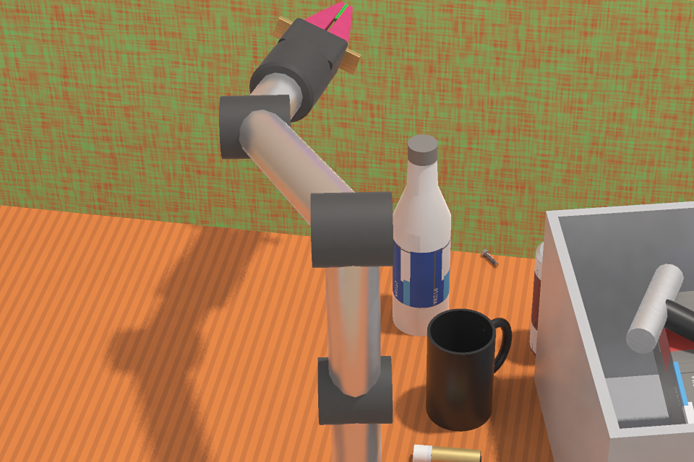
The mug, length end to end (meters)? 0.12 m
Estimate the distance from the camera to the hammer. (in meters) 1.52 m
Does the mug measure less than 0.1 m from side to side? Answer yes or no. Yes
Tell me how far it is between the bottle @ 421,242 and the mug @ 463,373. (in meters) 0.15 m
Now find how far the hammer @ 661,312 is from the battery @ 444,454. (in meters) 0.27 m
